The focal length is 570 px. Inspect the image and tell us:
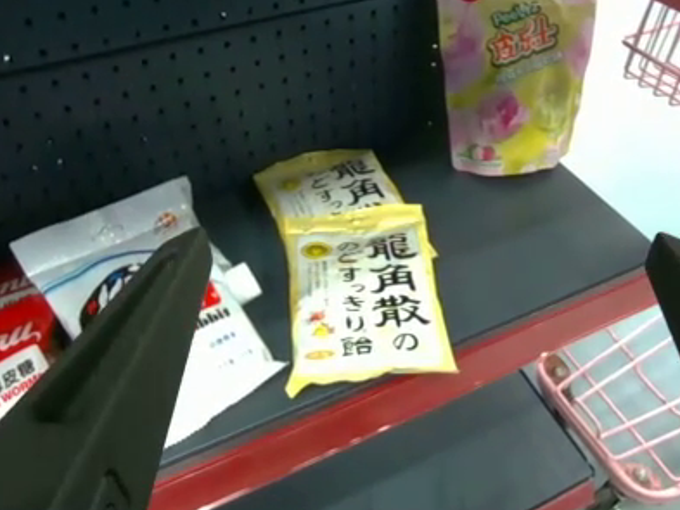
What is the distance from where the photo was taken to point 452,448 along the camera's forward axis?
0.798 m

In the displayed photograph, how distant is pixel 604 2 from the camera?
0.582 metres

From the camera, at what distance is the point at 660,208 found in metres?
1.333

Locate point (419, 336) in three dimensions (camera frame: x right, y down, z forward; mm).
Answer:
(63, 65, 444)

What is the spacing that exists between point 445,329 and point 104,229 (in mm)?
299

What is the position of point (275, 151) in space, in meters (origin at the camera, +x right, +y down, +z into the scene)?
(-0.068, -0.111, 0.623)

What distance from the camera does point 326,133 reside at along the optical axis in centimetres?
63.2

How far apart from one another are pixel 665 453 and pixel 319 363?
0.741 meters

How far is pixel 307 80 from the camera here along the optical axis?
58.3cm

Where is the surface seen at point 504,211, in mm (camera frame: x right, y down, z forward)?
(170, -44, 576)

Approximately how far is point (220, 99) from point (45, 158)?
0.164 metres

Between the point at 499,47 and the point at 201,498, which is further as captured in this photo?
the point at 499,47

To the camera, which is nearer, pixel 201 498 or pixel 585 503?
pixel 201 498

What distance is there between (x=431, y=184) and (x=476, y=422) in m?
0.405

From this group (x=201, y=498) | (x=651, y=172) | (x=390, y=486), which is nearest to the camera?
(x=201, y=498)

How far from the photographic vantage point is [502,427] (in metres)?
0.816

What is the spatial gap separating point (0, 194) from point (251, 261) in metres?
0.230

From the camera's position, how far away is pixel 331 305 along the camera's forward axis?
18.43 inches

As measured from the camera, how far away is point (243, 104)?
1.883 feet

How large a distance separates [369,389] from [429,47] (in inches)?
14.88

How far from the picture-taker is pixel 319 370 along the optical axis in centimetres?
43.0

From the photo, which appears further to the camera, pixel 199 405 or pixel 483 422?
pixel 483 422

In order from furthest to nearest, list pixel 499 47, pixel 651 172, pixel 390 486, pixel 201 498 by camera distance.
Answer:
pixel 651 172 > pixel 390 486 > pixel 499 47 > pixel 201 498
